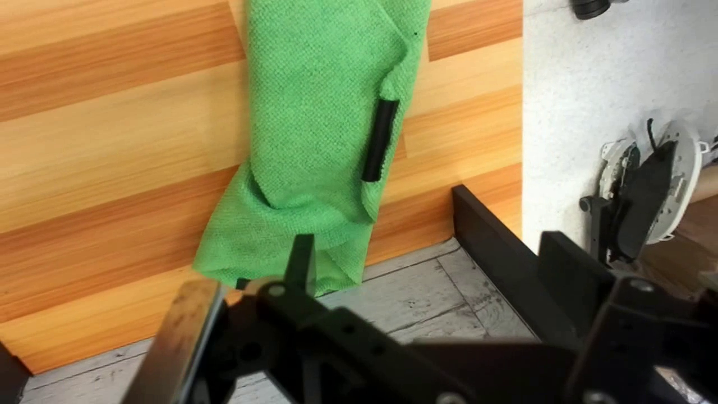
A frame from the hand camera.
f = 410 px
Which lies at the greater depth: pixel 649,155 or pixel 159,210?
Pixel 649,155
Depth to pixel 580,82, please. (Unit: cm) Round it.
94 centimetres
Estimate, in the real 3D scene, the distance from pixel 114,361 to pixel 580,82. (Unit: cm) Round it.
101 centimetres
